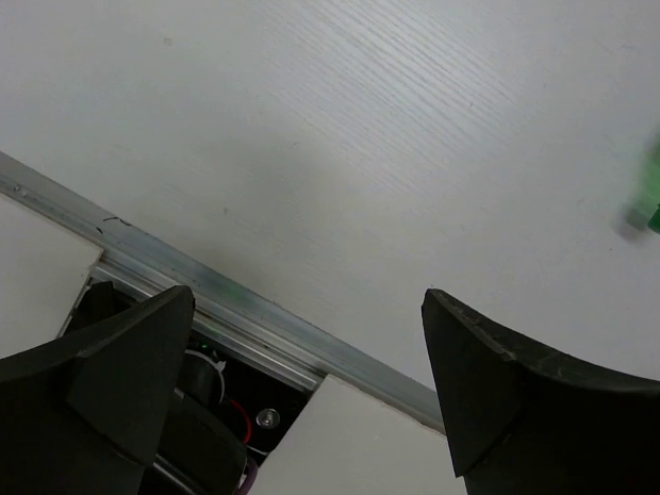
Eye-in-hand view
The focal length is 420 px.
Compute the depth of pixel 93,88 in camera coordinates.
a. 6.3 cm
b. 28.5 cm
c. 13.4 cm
b
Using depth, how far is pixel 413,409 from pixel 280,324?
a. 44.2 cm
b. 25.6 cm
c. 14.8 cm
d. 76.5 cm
c
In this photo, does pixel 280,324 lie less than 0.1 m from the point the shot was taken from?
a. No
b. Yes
a
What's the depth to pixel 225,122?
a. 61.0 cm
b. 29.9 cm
b
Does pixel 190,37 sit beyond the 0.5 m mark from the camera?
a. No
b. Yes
a
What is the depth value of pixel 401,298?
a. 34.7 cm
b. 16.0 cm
a
